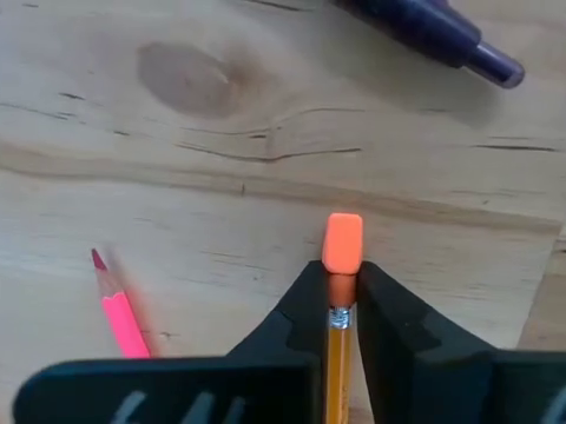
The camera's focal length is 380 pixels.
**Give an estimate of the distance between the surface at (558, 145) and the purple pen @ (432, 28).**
Approximately 42 mm

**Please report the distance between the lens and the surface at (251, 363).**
Approximately 36 mm

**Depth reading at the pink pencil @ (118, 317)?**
Approximately 119 mm

